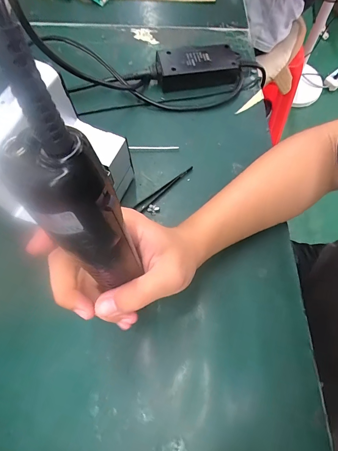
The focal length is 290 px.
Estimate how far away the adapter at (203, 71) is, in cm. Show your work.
Endpoints: (155, 67), (240, 56)
True size ≈ 12.8 cm
Size in the image = √((240 - 155)² + (67 - 56)²) = 86 px
Depth = focal length × true size / size in the image = 290 × 12.8 / 86 = 43.2 cm
